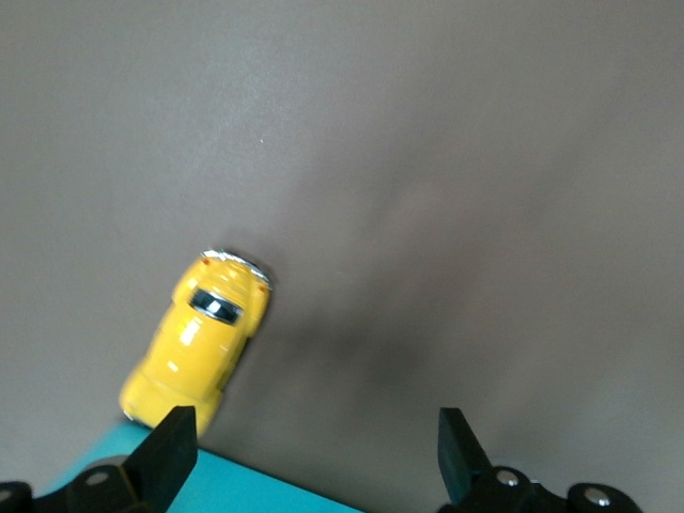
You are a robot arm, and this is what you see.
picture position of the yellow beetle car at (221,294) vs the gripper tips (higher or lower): higher
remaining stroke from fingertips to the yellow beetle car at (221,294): 0.052m
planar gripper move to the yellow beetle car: left 0.053m, then up 0.041m
